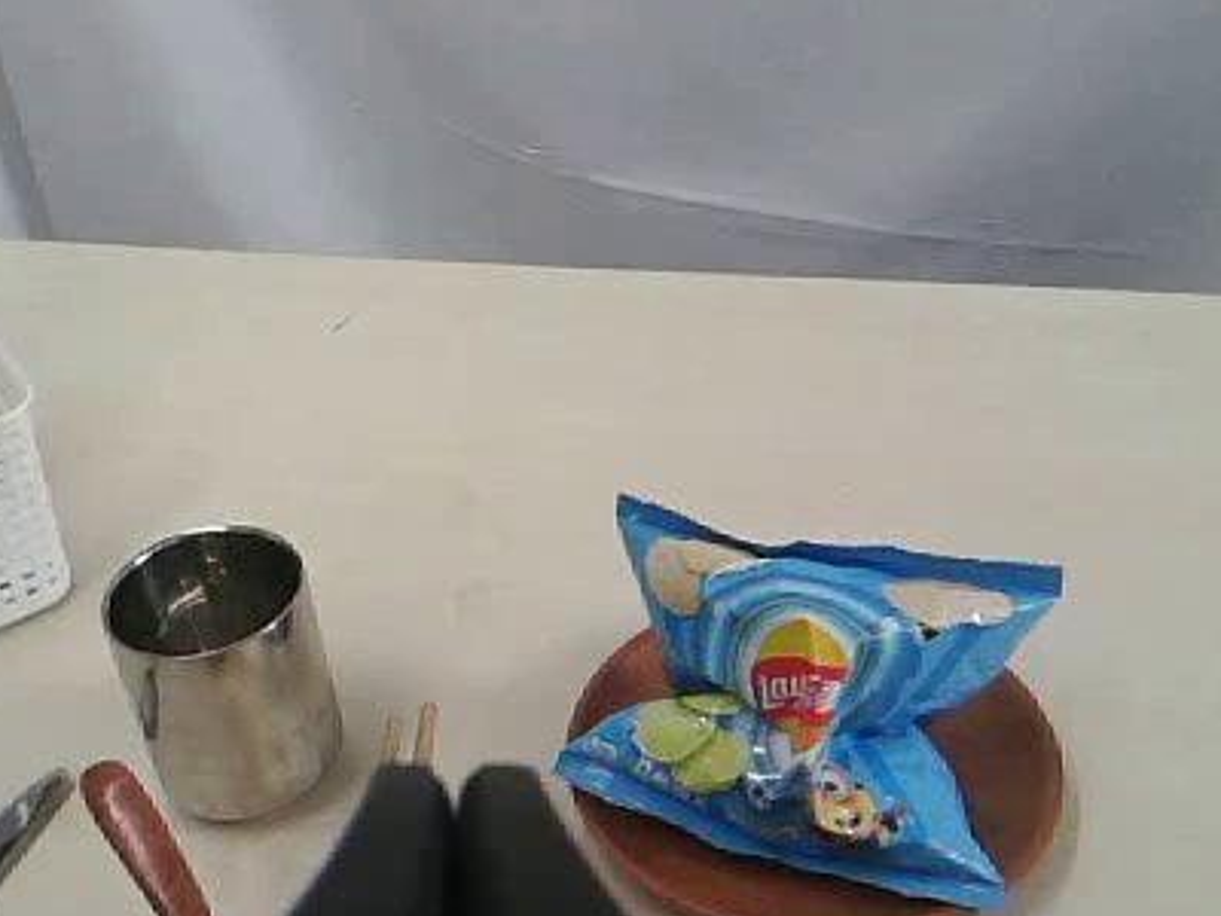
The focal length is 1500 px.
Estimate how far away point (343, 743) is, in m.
0.528
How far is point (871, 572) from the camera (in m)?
0.439
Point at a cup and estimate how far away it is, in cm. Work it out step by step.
Location: (212, 618)
Edge pixels: (189, 534), (257, 812)
Size in the image = sqrt((257 - 189)^2 + (812 - 534)^2) = 286 px
Physical size ≈ 9.7 cm
Distance from the camera = focal length * physical size / size in the image = 1500 * 9.7 / 286 = 50.9 cm
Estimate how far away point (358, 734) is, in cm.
53.1
